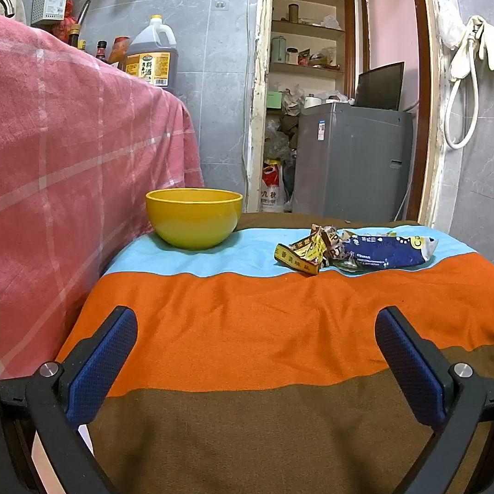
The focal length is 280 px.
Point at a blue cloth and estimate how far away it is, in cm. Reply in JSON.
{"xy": [245, 252], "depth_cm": 35.1}
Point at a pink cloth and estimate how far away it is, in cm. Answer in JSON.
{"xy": [25, 153], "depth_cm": 14.4}
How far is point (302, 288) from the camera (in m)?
0.256
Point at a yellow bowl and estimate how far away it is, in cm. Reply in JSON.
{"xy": [188, 217], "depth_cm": 32.7}
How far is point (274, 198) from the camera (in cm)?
176.7
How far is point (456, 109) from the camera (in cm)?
80.8
